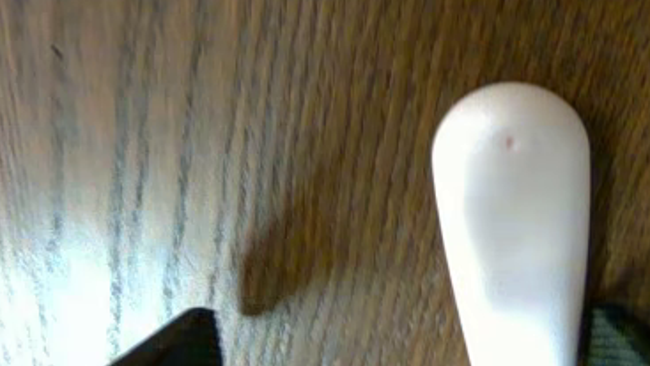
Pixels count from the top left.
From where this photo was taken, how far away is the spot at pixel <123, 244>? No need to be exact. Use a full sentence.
From the lens, the spot at pixel <123, 244> is about 11cm away.
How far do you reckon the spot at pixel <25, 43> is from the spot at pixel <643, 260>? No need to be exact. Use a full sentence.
From the spot at pixel <25, 43> to the spot at pixel <643, 260> it is 10cm.
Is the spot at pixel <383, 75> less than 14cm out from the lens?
yes
